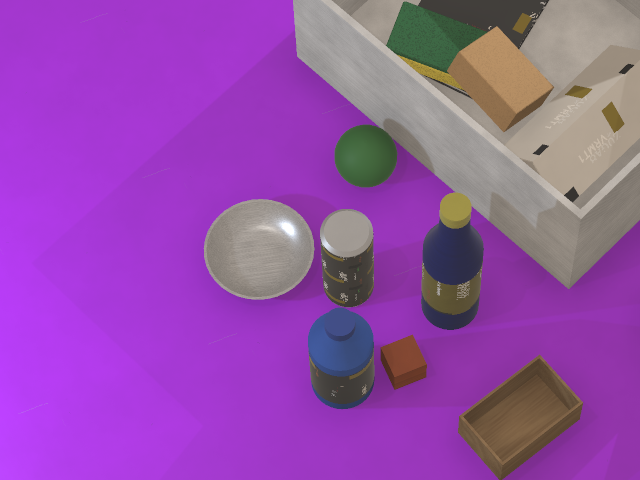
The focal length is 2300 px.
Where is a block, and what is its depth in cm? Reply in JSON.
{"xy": [403, 362], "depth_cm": 232.6}
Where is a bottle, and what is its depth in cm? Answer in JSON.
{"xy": [341, 358], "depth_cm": 224.0}
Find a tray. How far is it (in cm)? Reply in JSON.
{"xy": [520, 417], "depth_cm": 233.2}
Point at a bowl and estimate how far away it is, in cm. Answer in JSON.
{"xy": [259, 249], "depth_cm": 241.8}
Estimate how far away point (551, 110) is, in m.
2.409
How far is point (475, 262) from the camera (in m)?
2.252
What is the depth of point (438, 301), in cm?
231.9
